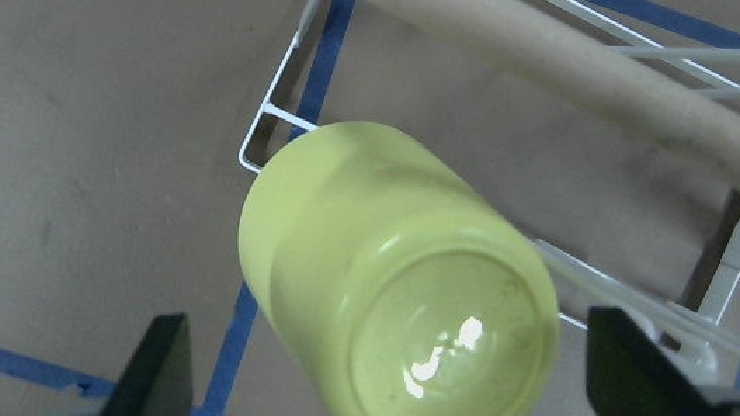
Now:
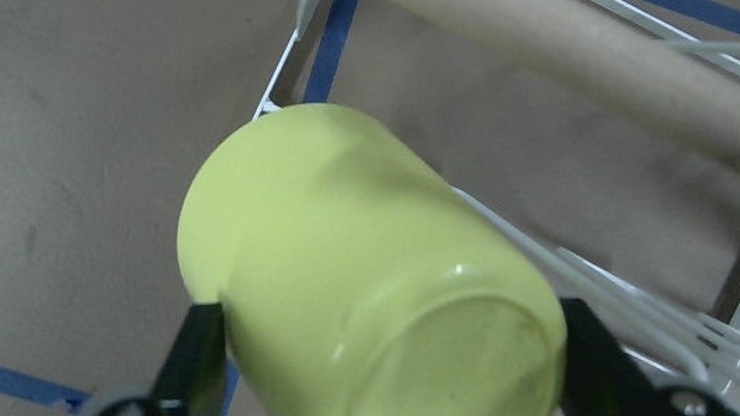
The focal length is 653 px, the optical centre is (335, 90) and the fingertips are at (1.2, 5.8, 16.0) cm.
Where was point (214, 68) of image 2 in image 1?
[218, 72]
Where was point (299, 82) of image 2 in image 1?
[298, 85]
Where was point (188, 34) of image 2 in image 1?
[195, 41]
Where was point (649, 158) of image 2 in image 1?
[622, 157]
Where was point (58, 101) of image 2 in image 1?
[72, 104]
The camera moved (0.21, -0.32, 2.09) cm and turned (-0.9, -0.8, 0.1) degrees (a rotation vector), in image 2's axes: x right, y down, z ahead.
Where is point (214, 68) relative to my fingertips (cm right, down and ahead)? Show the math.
Same point in image 1: (218, 72)
Lens distortion: small
With the camera's turn undone = (218, 72) rotated by (0.9, 0.8, -0.1) degrees = (227, 62)
Shift in x = 227 - 214 = 13 px
Pixels from centre = 227 - 335 = -108 px
Depth = (focal length × move right - pixels from centre × move ahead) / shift = (653 × 0.21 - (-108) × 2.09) / 13 = (137.13 - (-225.72)) / 13 = 362.85 / 13 = 27.9 cm
Right of the camera = (x - centre x) × depth / focal length = (214 - 335) × 27.9 / 653 = -5.2 cm
Down from the camera = (y - centre y) × depth / focal length = (68 - 90) × 27.9 / 653 = -0.9 cm
From the fingertips = (right, down, depth) - fingertips = (-5.2, -0.9, 27.9) - (1.2, 5.8, 16.0) = (-6.4, -6.7, 11.9) cm
Would the fingertips close on that exact spot? no
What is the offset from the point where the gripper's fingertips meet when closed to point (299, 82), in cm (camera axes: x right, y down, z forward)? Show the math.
Same point in image 1: (298, 85)
Lens distortion: small
With the camera's turn undone = (298, 85) rotated by (0.9, 0.8, -0.1) degrees = (307, 75)
Shift in x = 307 - 299 = 8 px, too small to triangulate
Depth by eye ≈ 27.0 cm
Right of the camera = (x - centre x) × depth / focal length = (299 - 335) × 27.0 / 653 = -1.5 cm
Down from the camera = (y - centre y) × depth / focal length = (82 - 90) × 27.0 / 653 = -0.3 cm
From the fingertips = (right, down, depth) - fingertips = (-1.5, -0.3, 27.0) - (1.2, 5.8, 16.0) = (-2.7, -6.1, 11.0) cm
Would the fingertips close on that exact spot? no
